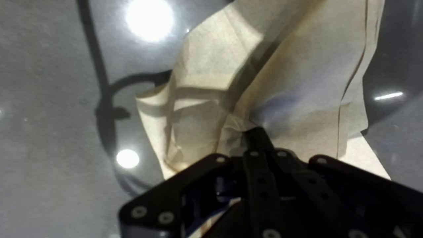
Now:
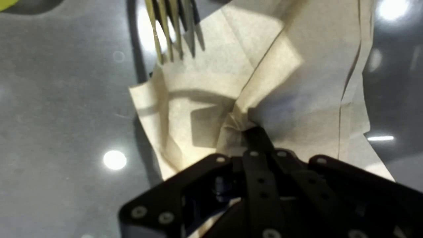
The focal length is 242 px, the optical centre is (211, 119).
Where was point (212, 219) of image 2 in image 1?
moved
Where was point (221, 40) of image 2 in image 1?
moved
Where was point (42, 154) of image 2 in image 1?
[124, 120]
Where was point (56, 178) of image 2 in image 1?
[140, 146]
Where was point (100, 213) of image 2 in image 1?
hidden
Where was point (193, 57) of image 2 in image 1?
moved
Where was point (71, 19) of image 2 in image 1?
out of view
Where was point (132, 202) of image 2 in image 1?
on the gripper
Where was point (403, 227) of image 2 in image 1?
on the gripper
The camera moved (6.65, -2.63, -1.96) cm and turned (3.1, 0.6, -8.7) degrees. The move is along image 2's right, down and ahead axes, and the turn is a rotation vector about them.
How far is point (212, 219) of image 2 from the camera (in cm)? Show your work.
In image 1: it moved, so can't triangulate
Depth ~ 11.5 cm
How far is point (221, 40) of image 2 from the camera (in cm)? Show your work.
In image 1: it moved, so can't triangulate
Depth ~ 14.6 cm
